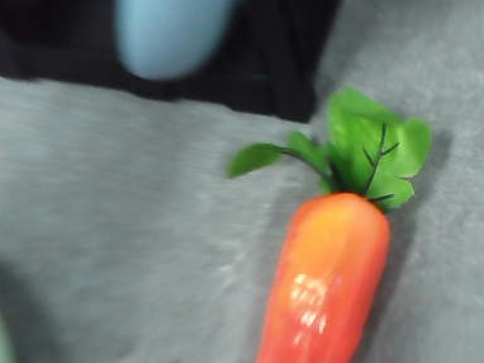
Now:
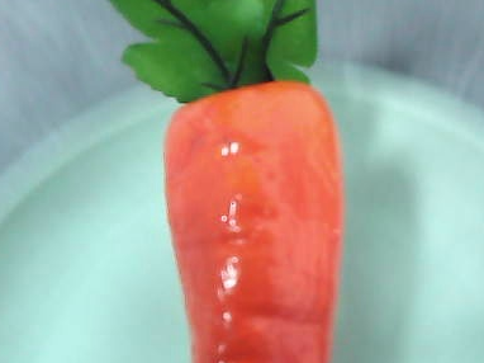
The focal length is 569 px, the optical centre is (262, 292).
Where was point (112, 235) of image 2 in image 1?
out of view
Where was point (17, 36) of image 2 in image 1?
out of view
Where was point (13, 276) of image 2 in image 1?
out of view
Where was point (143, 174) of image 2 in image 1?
out of view
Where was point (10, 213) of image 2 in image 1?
out of view
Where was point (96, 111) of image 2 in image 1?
out of view
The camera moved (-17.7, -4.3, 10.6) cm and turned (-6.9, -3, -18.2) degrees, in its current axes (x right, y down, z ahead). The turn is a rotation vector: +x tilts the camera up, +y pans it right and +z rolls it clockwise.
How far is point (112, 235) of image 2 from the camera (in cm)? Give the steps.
In image 1: out of view, so can't triangulate
Depth ≈ 19.8 cm
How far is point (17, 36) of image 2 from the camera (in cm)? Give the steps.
In image 1: out of view, so can't triangulate
Depth ≈ 23.6 cm
